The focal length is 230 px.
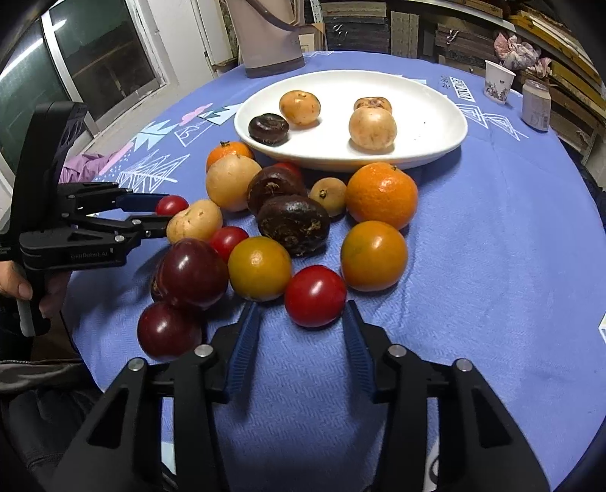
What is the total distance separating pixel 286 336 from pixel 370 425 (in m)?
0.068

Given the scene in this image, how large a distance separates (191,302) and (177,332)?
2.1 cm

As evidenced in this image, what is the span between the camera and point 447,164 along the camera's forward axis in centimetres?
17.8

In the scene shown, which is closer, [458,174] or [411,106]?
[458,174]

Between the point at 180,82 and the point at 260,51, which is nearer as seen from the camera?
the point at 260,51

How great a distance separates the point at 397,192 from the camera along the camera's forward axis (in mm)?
121

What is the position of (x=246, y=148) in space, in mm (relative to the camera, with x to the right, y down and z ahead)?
(-46, -88, 186)

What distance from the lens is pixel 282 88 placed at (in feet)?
0.895

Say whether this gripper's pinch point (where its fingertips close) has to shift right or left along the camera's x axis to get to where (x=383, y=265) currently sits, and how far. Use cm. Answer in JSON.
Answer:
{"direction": "right", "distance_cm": 4.0}

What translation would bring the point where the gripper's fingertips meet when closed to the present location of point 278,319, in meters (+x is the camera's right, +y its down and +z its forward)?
(-0.013, 0.004, 0.001)

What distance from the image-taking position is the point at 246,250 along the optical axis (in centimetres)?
12.1

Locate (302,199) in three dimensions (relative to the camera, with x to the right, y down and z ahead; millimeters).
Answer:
(2, -29, 133)

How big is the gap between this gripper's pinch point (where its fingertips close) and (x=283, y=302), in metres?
0.013

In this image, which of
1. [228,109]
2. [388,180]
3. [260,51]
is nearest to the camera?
[388,180]

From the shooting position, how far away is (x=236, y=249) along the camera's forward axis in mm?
124

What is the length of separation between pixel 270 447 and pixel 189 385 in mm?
71

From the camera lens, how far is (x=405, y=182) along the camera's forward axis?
12.3 cm

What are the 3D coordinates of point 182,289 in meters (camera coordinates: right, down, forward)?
(-0.056, 0.019, 0.101)

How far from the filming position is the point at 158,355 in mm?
99

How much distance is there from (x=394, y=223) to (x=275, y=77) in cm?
47.2

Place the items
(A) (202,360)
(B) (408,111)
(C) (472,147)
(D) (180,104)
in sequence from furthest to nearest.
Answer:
(D) (180,104) > (B) (408,111) > (C) (472,147) > (A) (202,360)

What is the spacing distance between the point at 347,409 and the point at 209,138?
0.337 meters

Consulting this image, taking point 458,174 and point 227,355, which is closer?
point 227,355

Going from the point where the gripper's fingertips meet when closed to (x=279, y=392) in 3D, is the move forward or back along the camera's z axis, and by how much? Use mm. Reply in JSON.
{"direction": "back", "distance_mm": 23}

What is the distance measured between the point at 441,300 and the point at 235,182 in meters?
0.156

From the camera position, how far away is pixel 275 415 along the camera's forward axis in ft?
0.322

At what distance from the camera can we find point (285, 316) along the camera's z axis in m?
0.130
